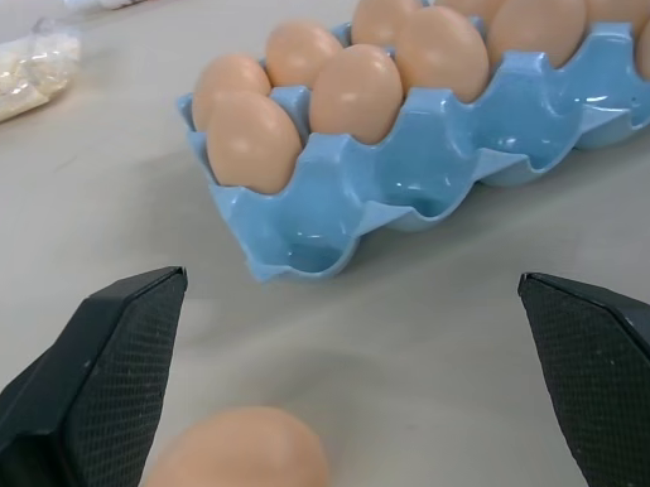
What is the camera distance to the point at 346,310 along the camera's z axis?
0.608 ft

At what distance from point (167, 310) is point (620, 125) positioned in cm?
19.1

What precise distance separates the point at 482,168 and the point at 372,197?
41 mm

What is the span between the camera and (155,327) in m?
0.084

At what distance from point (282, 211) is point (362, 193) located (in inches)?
1.21

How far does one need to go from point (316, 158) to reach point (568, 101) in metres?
0.105

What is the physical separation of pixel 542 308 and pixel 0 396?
8.9 centimetres

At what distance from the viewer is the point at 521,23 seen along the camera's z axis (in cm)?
20.2

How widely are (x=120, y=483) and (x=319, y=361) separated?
0.104 metres

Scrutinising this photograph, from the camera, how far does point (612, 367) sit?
0.071m

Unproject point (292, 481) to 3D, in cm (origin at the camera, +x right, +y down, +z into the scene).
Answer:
(-0.9, 6.4, 13.1)

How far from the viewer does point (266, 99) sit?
195mm

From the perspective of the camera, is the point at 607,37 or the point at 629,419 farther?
the point at 607,37

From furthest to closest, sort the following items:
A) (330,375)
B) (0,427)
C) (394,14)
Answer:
(394,14) > (330,375) > (0,427)

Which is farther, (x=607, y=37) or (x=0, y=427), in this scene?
(x=607, y=37)

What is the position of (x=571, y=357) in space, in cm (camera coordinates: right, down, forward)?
(4.1, 1.9, 8.2)

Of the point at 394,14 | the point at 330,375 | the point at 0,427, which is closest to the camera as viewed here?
the point at 0,427

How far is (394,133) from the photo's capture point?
0.185m

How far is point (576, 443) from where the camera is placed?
8.1 centimetres

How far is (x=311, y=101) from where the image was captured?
20.0 centimetres

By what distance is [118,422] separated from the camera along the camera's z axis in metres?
0.067

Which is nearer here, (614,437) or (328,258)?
(614,437)

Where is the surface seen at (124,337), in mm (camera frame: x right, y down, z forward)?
(-29, 13, 70)
